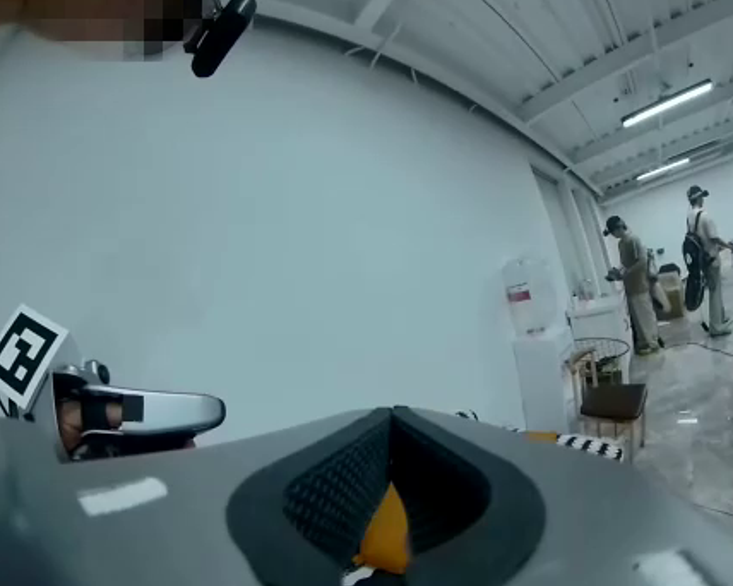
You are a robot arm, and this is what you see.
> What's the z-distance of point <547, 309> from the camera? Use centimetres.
131.1 centimetres
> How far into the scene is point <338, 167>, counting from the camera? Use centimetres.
106.2 centimetres
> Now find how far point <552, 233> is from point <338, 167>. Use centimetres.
232.1 centimetres
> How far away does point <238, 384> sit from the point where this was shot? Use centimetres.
73.0 centimetres
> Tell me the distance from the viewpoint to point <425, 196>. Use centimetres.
130.1 centimetres
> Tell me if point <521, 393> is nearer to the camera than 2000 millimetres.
yes
